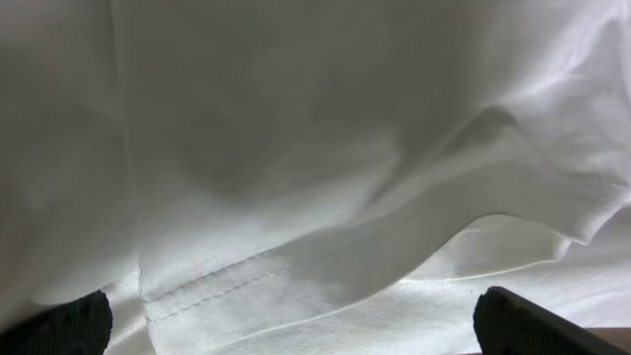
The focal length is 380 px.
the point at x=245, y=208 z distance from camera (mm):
106
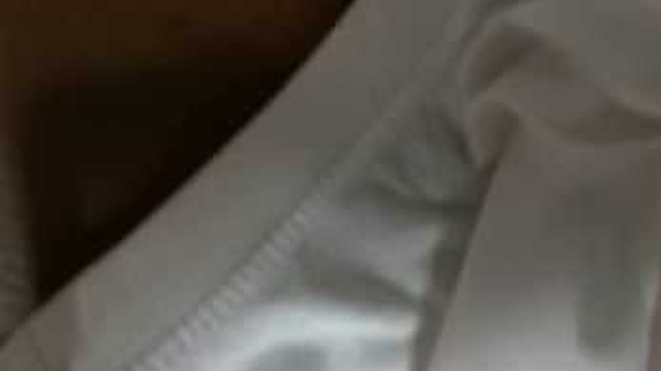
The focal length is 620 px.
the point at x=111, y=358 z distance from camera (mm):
116
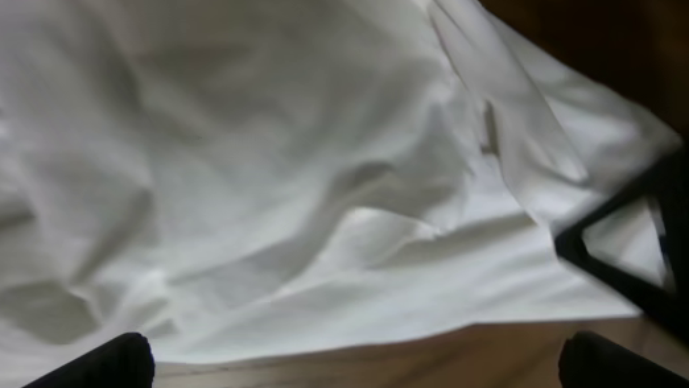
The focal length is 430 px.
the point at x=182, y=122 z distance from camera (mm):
199
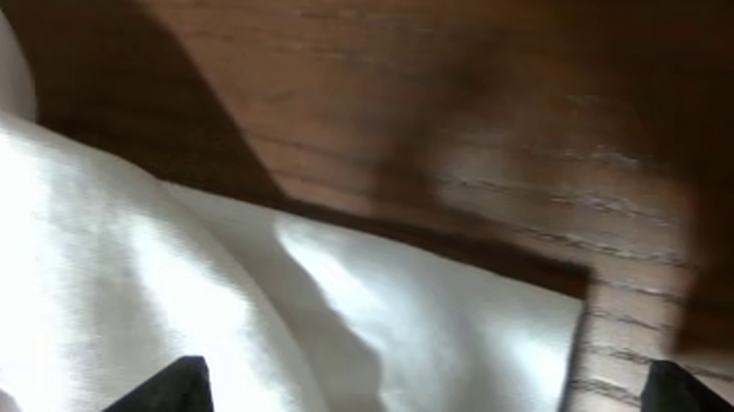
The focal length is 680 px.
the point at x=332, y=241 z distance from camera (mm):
120
